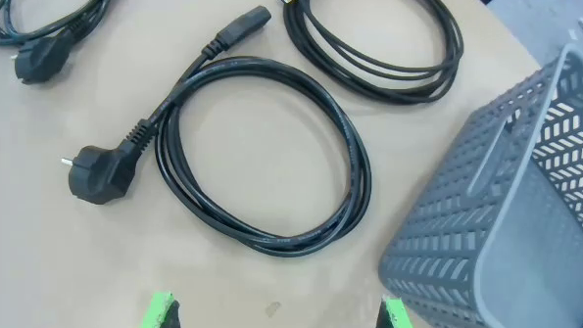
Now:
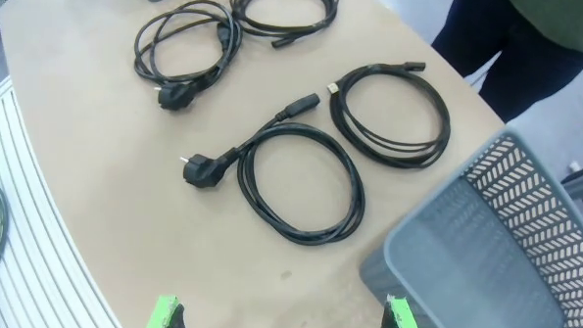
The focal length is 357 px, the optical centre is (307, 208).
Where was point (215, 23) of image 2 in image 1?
out of view
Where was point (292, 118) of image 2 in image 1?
[230, 51]
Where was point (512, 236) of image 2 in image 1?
[548, 178]
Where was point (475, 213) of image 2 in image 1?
[507, 156]
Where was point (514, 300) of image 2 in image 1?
[558, 258]
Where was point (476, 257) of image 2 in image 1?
[516, 216]
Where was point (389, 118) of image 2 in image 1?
[375, 33]
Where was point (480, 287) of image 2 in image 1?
[524, 253]
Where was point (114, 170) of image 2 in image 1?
out of view
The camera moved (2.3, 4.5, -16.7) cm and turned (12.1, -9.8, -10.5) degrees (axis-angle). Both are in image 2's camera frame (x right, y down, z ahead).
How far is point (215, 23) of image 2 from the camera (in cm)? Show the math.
In image 1: out of view, so can't triangulate
Depth ≈ 48.8 cm
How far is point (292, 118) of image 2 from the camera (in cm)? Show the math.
In image 1: (230, 51)
Lens distortion: too large to triangulate
Depth ≈ 45.2 cm
